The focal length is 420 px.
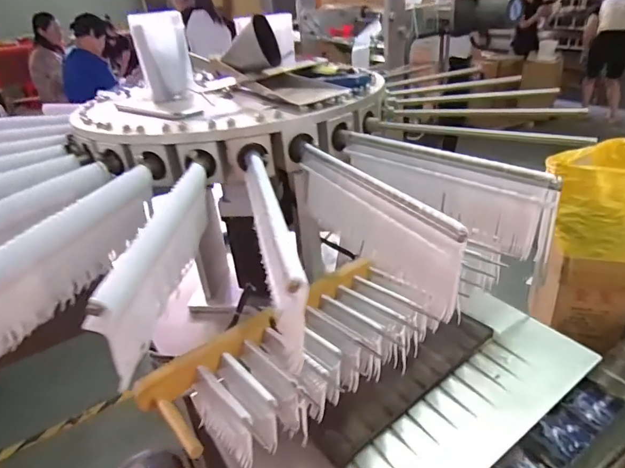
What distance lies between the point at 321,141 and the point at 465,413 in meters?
0.38

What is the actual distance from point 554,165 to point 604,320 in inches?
23.83

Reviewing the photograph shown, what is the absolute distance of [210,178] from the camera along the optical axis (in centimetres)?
42.6

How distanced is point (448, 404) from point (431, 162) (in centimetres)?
32.3

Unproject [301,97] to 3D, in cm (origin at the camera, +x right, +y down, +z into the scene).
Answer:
(-1.2, -14.9, 46.3)

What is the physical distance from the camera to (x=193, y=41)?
92.46 inches

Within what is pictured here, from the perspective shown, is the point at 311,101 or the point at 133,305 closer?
the point at 133,305

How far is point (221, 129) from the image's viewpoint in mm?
424

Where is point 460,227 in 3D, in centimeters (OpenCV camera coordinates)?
(9.2, -0.4, 26.4)

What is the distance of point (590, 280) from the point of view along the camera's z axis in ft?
4.97

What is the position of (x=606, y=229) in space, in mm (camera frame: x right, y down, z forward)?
(996, -16, 1434)

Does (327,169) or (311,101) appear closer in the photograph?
(327,169)

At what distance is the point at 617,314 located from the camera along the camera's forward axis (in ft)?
5.06

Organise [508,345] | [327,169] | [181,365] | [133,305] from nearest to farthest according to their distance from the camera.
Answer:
1. [133,305]
2. [327,169]
3. [181,365]
4. [508,345]

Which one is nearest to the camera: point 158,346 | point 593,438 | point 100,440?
point 158,346

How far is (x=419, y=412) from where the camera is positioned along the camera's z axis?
0.53 m

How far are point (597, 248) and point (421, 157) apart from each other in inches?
54.76

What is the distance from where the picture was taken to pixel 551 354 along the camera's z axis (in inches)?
22.59

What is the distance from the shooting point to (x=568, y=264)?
1.51m

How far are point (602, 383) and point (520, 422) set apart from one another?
3.487 ft

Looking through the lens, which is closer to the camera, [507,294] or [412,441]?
[412,441]

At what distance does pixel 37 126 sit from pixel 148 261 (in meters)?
0.63

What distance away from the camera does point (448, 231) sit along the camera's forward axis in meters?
0.27
